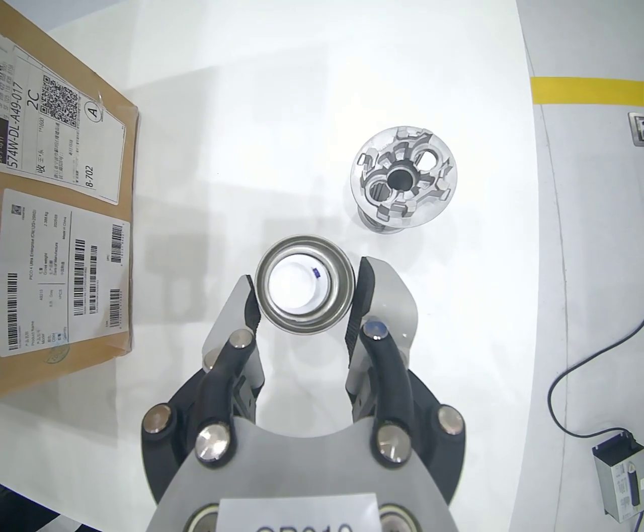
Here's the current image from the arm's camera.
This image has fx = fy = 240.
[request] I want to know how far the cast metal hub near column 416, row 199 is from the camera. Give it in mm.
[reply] Approximately 134 mm.
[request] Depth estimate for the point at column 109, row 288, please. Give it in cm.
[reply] Approximately 20 cm.
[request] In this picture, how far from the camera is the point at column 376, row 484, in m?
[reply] Approximately 0.05 m.
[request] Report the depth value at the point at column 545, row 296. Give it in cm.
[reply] Approximately 64 cm.
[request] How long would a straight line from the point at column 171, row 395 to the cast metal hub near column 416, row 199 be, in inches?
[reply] Approximately 10 in.
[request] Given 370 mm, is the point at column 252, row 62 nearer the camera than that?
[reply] Yes.
